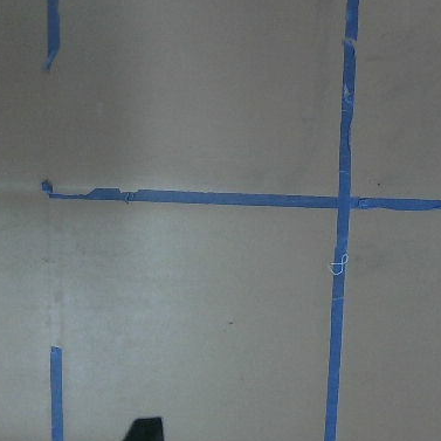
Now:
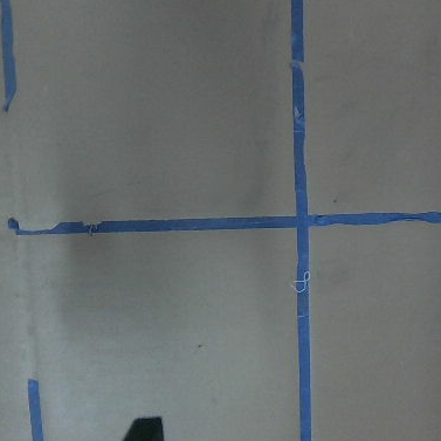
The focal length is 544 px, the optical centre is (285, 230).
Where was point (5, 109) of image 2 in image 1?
[46, 68]
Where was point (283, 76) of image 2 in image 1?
[335, 53]
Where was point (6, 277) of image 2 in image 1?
[36, 241]
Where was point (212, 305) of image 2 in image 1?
[245, 283]
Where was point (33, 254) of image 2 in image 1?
[66, 219]
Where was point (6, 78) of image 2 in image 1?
[50, 36]
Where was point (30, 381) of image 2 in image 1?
[54, 349]
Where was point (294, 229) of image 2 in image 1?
[335, 211]
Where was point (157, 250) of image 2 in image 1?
[193, 223]
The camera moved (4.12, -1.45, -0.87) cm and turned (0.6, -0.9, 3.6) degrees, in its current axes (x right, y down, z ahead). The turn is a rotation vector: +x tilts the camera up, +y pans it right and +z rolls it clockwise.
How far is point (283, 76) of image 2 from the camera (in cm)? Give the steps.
Same point in image 1: (335, 53)
Lens distortion: small
Without the rotation = (335, 53) rotated by (-0.6, 0.9, -3.6) degrees = (332, 56)
Parallax in x = 332 - 283 = 49 px
Pixels from centre = 332 - 285 = 47 px
Depth = (focal length × move right - pixels from centre × move ahead) / parallax = (544 × 4.12 - 47 × (-0.87)) / 49 = (2241.28 - (-40.89)) / 49 = 2282.17 / 49 = 46.6 cm
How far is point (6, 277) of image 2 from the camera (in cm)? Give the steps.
Same point in image 1: (36, 241)
Lens distortion: small
Without the rotation = (36, 241) rotated by (-0.6, 0.9, -3.6) degrees = (48, 262)
Parallax in x = 48 - 6 = 42 px
Pixels from centre = 48 - 285 = -237 px
Depth = (focal length × move right - pixels from centre × move ahead) / parallax = (544 × 4.12 - (-237) × (-0.87)) / 42 = (2241.28 - 206.19) / 42 = 2035.09 / 42 = 48.5 cm
